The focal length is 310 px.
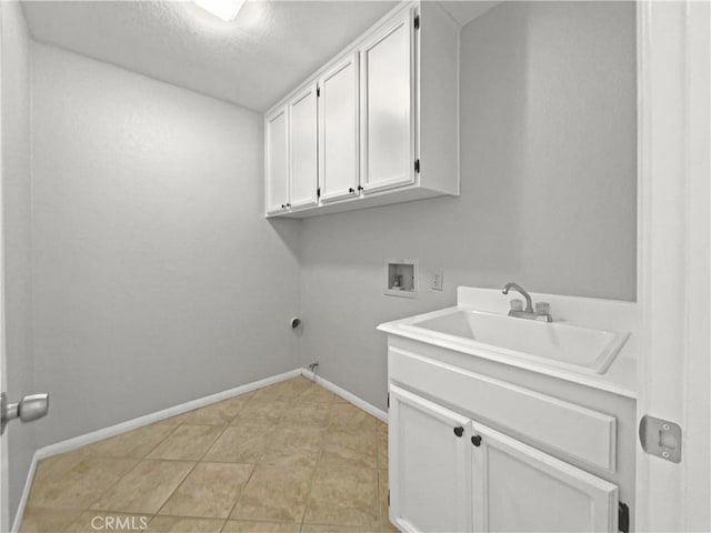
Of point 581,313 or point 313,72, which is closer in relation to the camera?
point 581,313

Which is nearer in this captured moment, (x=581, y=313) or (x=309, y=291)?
(x=581, y=313)

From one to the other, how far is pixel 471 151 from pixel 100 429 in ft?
9.29

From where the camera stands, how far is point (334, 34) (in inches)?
69.9

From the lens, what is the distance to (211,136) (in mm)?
2422

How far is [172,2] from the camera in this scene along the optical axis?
60.9 inches

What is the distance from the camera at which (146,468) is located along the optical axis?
1.73 metres

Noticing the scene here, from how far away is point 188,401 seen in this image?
2352 millimetres

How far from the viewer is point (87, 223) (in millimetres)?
1937

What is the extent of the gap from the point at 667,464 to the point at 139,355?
2.60 m

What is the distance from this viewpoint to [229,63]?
2023 millimetres

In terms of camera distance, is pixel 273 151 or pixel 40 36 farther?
pixel 273 151

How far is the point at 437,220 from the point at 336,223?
0.96 metres

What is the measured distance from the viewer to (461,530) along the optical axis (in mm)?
1056

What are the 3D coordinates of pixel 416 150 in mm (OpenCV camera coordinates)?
(299, -574, 1532)

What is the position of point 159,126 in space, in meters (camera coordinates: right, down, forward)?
(-1.38, -0.99, 2.18)

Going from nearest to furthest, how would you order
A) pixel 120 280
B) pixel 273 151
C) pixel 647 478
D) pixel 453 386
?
pixel 647 478, pixel 453 386, pixel 120 280, pixel 273 151

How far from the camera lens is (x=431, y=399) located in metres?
1.15

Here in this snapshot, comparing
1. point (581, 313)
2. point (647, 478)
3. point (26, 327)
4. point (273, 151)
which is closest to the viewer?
point (647, 478)

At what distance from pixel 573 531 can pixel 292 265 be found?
99.2 inches

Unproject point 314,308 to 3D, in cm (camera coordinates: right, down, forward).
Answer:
(-37, 38, 281)

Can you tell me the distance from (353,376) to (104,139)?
2.35m

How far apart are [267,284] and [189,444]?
4.21 feet
